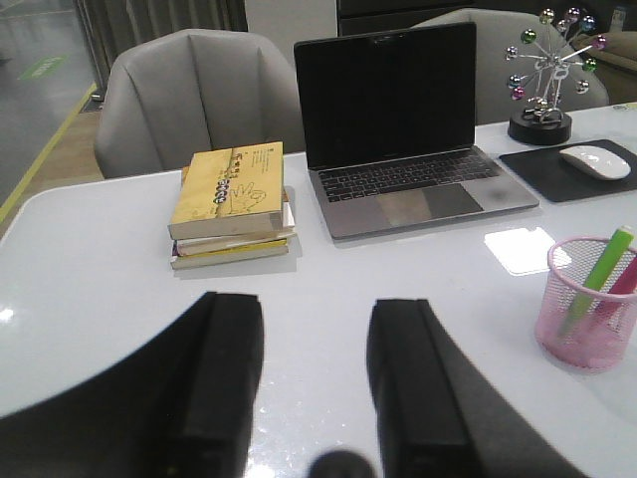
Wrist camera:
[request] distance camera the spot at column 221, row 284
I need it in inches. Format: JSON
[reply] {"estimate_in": 24.1}
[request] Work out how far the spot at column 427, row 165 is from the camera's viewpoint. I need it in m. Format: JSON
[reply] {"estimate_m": 0.815}
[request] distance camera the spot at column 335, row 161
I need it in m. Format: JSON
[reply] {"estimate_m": 0.835}
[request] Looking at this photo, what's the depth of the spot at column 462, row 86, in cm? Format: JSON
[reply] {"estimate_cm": 82.2}
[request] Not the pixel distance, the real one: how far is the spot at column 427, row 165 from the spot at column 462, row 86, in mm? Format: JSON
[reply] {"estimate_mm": 147}
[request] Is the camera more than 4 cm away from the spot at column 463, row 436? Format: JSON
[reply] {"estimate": true}
